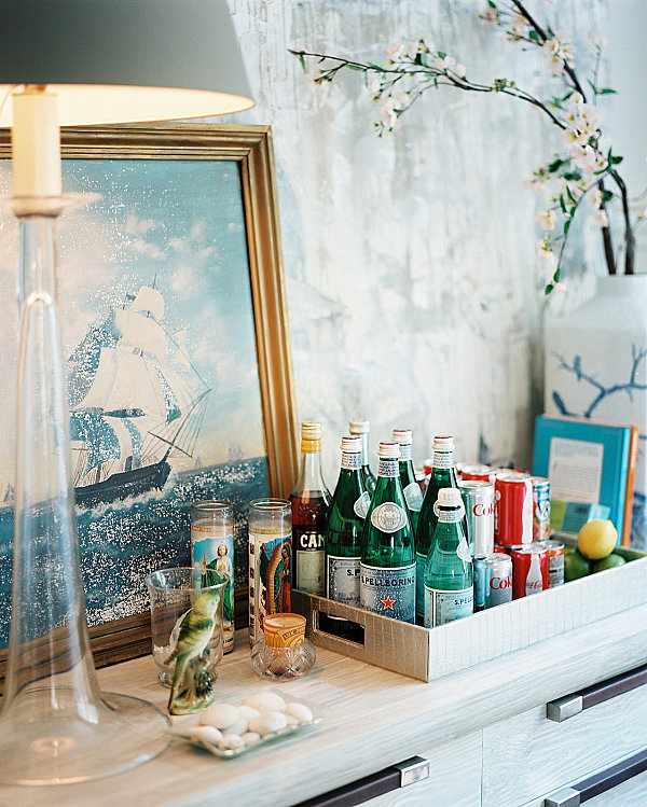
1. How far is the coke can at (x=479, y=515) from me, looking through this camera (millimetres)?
2193mm.
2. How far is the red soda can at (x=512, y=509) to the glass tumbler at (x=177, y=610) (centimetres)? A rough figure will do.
57cm.
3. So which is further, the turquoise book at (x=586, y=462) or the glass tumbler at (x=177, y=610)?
The turquoise book.
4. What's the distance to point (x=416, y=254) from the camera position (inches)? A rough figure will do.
103in.
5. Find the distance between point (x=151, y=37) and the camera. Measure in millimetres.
1681mm.
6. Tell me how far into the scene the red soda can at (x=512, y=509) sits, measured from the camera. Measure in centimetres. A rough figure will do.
228cm.
